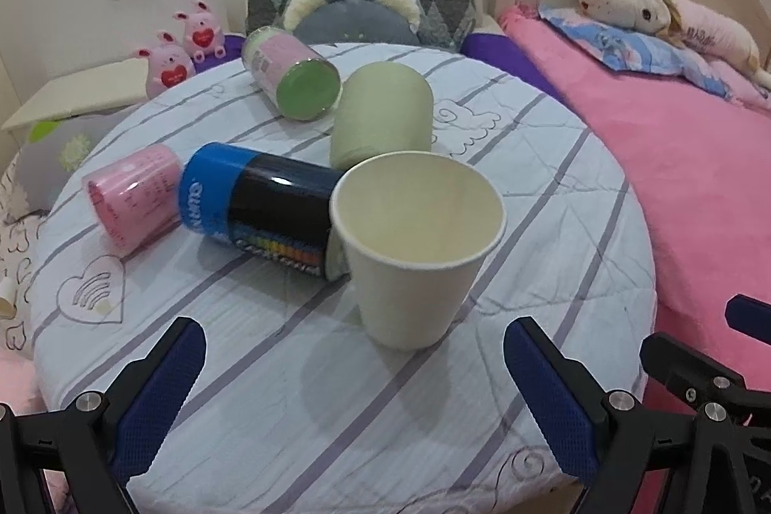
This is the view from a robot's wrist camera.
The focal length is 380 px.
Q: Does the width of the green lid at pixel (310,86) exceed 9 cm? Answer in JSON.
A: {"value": false}
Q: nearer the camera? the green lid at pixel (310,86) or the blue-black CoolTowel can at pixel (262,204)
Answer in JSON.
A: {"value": "blue-black CoolTowel can"}
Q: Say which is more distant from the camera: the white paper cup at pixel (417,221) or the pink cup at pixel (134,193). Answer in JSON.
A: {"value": "pink cup"}
